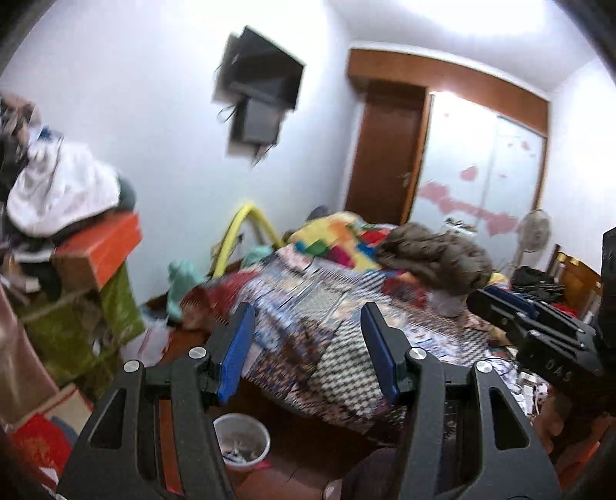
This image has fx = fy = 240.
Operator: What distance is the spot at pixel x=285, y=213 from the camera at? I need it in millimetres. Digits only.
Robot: 2172
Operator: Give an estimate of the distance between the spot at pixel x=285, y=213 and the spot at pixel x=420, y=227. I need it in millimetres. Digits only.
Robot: 1277
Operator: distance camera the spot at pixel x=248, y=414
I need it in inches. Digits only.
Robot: 29.4
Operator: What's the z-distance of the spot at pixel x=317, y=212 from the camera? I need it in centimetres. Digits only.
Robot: 271.2
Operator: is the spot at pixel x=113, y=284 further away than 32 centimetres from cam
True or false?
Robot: true
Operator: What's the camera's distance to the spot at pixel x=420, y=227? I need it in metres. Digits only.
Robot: 1.232
